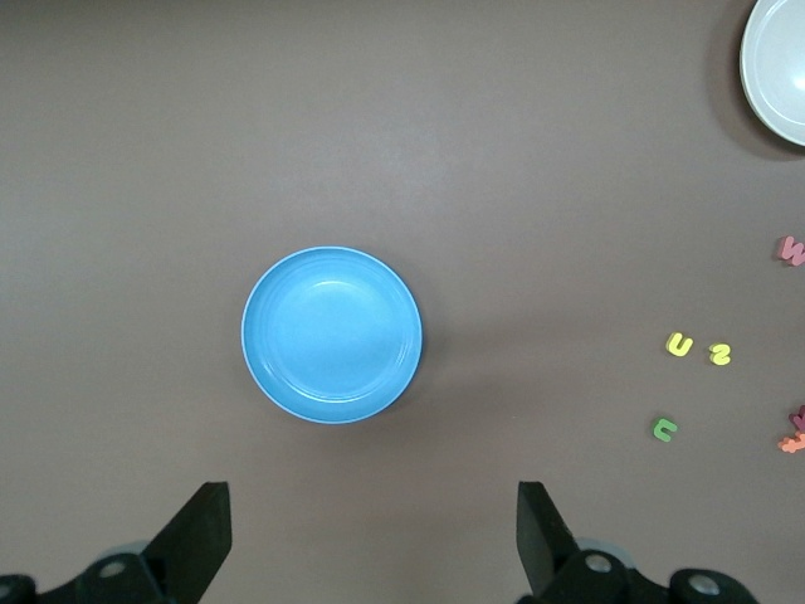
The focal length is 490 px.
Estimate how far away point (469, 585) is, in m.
0.598
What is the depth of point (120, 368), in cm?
56.1
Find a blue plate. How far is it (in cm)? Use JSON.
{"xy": [331, 332], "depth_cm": 55.1}
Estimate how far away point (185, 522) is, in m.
0.123
